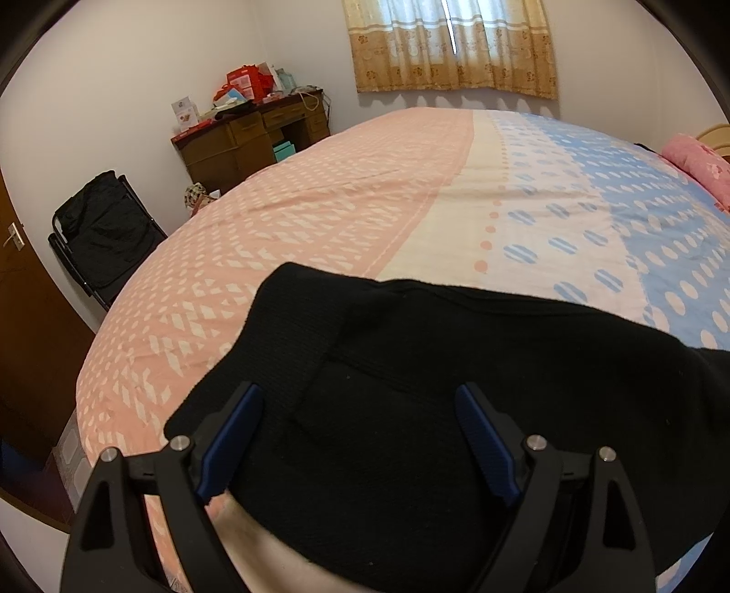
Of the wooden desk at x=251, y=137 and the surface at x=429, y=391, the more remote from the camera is the wooden desk at x=251, y=137.
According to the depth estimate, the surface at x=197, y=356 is 6.1 in from the camera.
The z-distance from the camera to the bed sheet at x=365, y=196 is 11.5 in.
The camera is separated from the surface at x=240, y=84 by 57.7 in.
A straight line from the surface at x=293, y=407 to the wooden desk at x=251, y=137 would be 70.8 in long.
